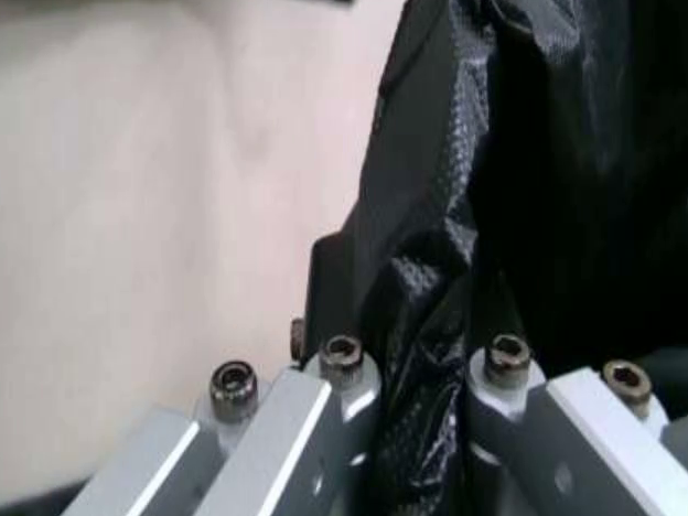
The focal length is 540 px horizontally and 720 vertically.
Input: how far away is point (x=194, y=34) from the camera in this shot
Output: approximately 40.7 cm
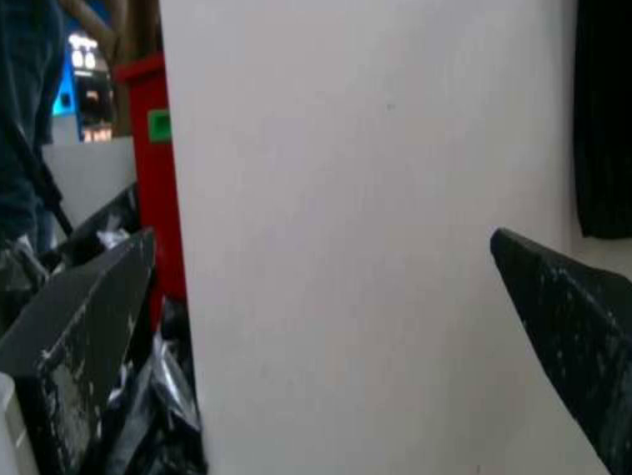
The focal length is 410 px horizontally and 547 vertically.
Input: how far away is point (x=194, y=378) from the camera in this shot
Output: approximately 56.2 cm
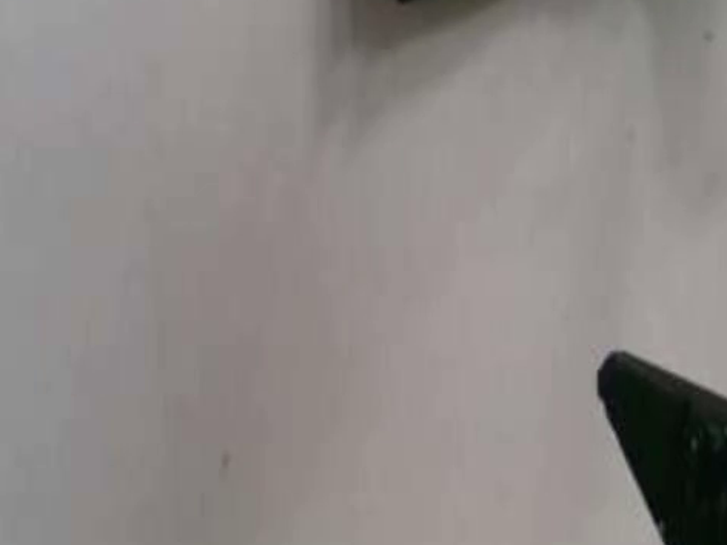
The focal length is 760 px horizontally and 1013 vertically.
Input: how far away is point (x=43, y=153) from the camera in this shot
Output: approximately 38.6 cm
